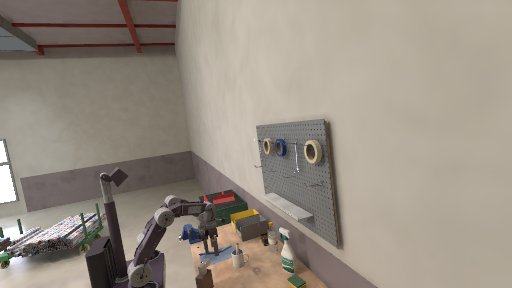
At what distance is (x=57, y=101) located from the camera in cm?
766.0

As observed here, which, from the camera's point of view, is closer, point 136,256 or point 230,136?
point 136,256

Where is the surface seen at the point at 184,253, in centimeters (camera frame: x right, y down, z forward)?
(-108.9, 166.8, 364.5)

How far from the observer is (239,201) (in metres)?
2.729

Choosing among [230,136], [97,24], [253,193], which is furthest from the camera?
[97,24]

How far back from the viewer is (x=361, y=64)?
86.9 centimetres

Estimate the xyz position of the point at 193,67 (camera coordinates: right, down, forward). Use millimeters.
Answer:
(-1302, -1594, 4986)

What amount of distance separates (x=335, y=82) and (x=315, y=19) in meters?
0.311

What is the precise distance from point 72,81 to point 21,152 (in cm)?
265.8

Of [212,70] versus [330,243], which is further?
[212,70]

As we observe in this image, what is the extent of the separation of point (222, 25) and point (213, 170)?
2.769 metres

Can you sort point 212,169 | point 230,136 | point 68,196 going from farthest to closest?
point 68,196 > point 212,169 > point 230,136

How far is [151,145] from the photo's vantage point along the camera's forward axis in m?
8.653

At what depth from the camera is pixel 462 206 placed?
631 millimetres

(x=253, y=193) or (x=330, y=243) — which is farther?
(x=253, y=193)

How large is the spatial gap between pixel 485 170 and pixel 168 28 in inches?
324.74

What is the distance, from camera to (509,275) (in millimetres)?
560

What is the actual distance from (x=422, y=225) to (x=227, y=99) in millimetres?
2319

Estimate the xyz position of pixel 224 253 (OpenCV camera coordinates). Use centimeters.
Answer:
(-23.7, 82.6, 180.4)

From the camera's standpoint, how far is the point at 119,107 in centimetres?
826.1

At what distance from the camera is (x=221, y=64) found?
9.083ft

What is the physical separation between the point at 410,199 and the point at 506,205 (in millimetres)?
239

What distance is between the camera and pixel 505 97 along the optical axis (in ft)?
1.699
